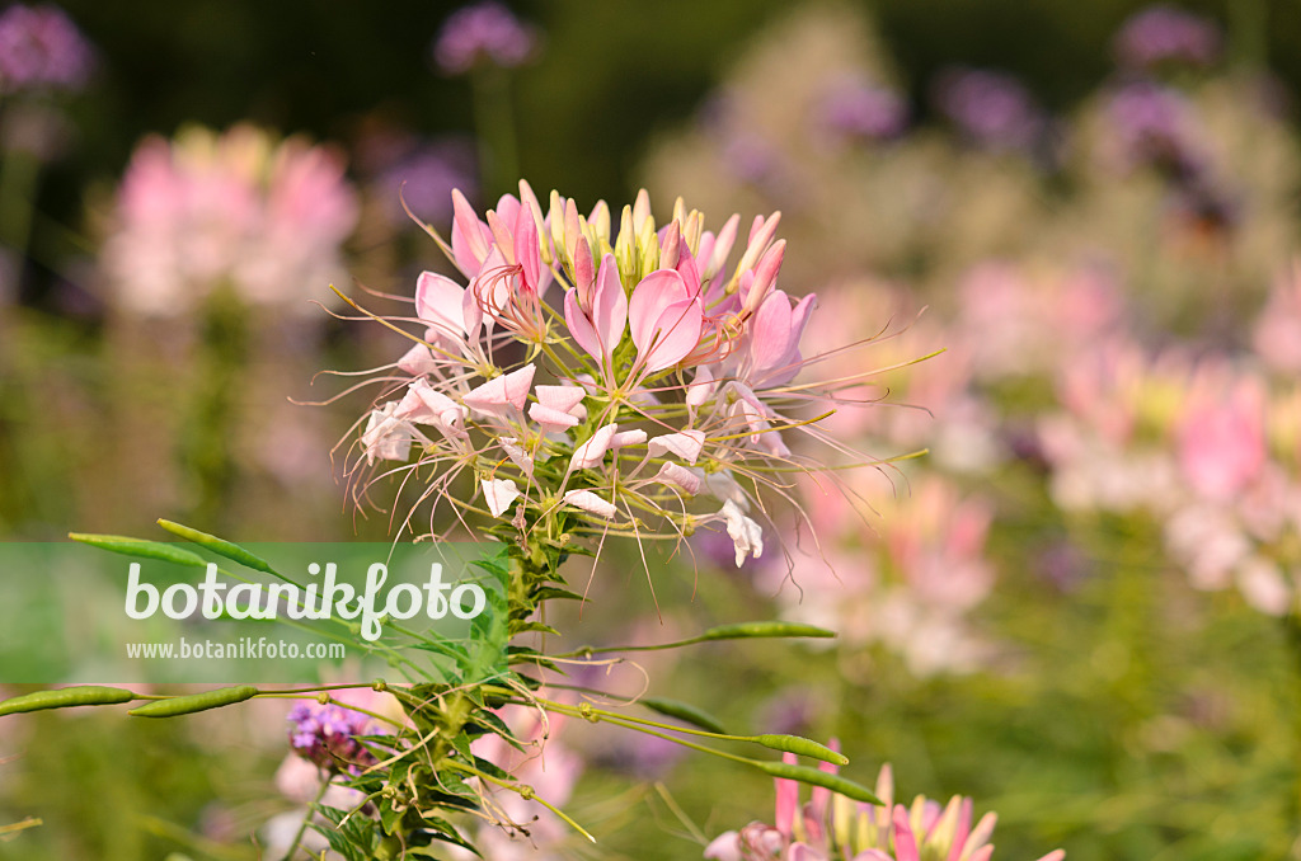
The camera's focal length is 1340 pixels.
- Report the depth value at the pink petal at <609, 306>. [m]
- Approximately 0.381 m.
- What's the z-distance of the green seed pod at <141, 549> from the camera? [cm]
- The depth is 34.5 cm.
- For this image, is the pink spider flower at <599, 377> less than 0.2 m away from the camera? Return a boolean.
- False
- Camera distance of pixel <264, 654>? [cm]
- Depth: 39.5 cm.
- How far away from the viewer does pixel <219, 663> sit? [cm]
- It's about 39.5 cm away.
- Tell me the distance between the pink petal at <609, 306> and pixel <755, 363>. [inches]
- I get 1.8 in.
